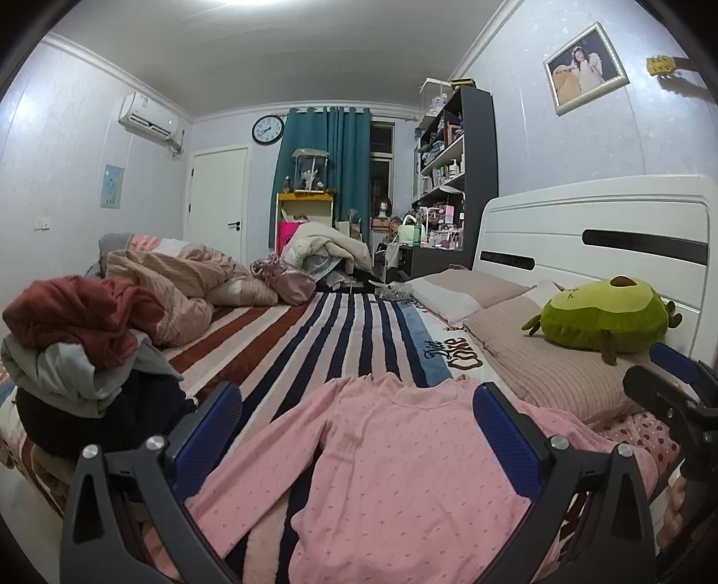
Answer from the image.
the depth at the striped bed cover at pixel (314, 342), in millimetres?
Maybe 812 mm.
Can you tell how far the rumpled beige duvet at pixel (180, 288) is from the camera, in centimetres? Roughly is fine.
The depth is 72 cm.
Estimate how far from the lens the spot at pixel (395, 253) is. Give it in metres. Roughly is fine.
About 1.99 m from the camera.
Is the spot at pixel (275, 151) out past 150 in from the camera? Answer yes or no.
no
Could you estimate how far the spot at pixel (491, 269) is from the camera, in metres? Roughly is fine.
1.39 m or so.
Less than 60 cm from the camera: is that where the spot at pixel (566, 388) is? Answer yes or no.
yes
